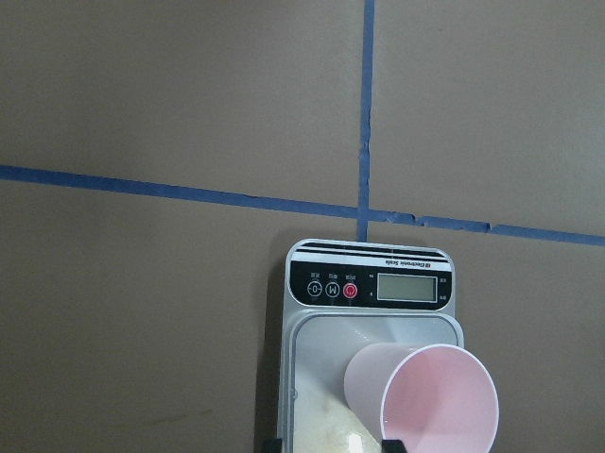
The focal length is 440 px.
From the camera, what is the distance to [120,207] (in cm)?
32.6

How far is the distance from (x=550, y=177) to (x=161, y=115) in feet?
1.218

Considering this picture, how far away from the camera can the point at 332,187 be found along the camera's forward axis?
0.373 m

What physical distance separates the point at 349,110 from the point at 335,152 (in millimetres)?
41

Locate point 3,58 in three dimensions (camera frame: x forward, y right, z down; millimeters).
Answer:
(315, -216, -123)

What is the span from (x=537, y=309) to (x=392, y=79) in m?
0.255

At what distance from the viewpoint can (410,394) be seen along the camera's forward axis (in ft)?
1.033

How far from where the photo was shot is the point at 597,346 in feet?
1.415

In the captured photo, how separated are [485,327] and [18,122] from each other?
0.414 meters

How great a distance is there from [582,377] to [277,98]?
0.391 m

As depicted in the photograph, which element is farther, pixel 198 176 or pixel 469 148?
pixel 469 148

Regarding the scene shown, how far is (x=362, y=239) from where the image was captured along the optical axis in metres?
0.375

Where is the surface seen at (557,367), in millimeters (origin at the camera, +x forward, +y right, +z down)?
(415, 242, 132)

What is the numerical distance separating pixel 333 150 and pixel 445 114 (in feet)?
0.393

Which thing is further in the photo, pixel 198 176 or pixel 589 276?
pixel 589 276

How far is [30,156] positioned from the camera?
31.4 cm

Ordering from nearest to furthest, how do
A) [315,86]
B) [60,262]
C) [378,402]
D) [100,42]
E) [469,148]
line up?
[378,402], [60,262], [100,42], [315,86], [469,148]

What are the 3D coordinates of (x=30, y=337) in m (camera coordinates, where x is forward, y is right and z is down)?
(0.302, -0.187, 0.075)

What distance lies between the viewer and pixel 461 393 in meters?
0.279

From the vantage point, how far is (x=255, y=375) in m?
0.339

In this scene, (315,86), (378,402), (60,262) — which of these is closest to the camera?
(378,402)

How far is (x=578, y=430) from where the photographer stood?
41.4 cm

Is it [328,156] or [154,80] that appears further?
[328,156]
